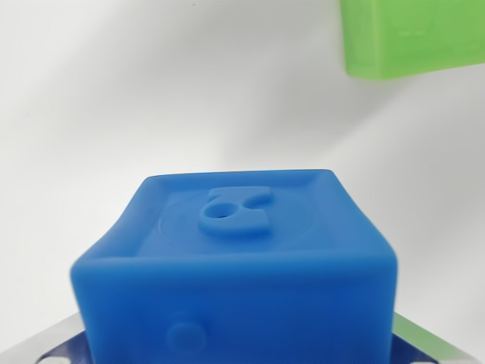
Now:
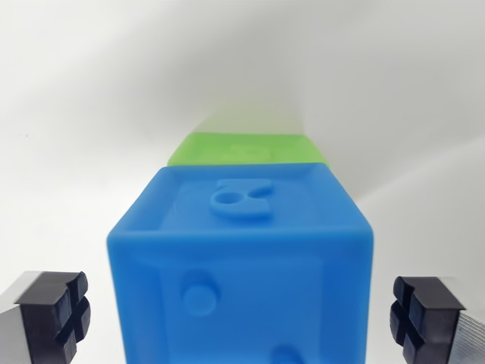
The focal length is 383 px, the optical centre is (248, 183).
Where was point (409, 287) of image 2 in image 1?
on the gripper
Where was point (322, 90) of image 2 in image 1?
out of view
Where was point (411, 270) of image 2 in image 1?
out of view
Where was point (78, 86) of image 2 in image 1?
out of view
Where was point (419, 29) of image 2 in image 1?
out of view
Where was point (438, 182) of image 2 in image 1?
out of view
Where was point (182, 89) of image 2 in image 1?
out of view
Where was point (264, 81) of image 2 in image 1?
out of view
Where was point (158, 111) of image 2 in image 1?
out of view
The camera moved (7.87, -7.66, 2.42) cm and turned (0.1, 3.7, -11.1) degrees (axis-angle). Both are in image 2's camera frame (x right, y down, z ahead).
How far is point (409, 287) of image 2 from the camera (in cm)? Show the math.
Match in image 1: it moves with the camera, so can't triangulate
Depth by eye ≈ 10.3 cm
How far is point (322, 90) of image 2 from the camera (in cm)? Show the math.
Match in image 1: out of view, so can't triangulate
Depth by eye ≈ 17.1 cm
